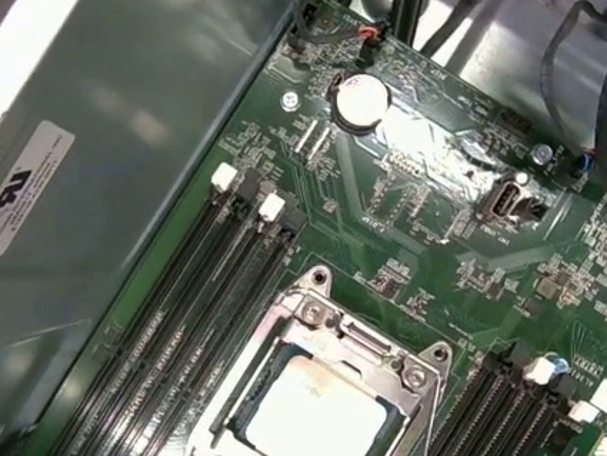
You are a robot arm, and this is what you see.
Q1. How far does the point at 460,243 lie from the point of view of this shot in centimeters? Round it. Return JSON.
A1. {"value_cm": 22}

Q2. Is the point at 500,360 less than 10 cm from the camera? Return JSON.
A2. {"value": false}

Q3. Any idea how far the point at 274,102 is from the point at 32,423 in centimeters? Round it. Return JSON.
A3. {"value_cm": 16}

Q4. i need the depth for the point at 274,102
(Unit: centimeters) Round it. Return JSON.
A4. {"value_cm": 23}

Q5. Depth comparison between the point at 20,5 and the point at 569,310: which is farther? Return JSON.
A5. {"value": "point at 569,310"}

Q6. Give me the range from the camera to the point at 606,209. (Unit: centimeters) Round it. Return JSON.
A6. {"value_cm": 23}

